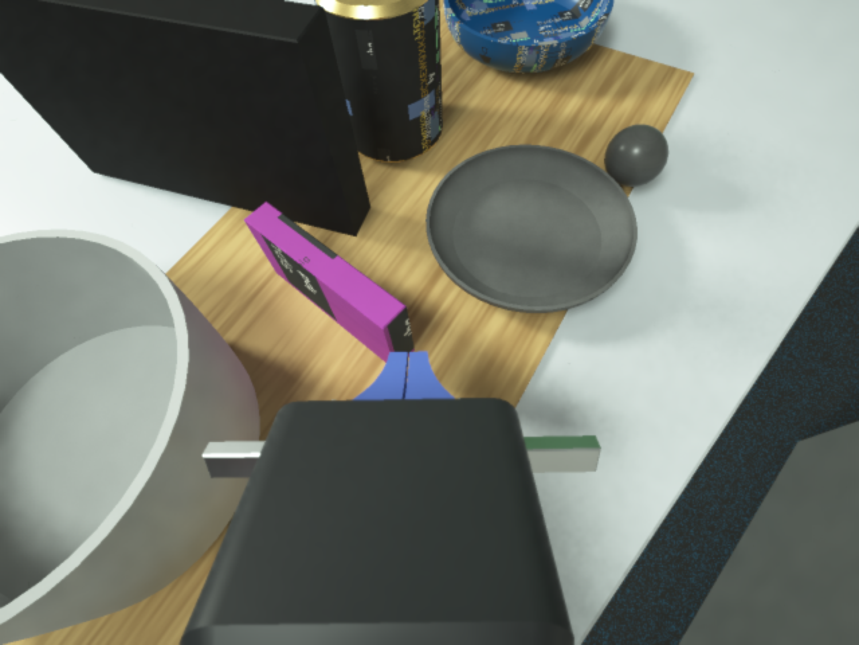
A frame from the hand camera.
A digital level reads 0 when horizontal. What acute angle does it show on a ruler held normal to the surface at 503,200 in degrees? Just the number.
90
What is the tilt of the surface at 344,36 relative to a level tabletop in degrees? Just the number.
90
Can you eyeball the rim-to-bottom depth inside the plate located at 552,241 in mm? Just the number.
15
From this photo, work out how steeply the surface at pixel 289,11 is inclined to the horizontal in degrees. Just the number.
0
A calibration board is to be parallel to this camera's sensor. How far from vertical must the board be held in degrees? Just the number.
63
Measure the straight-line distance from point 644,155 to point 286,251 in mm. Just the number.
228
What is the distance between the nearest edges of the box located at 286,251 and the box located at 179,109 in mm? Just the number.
27
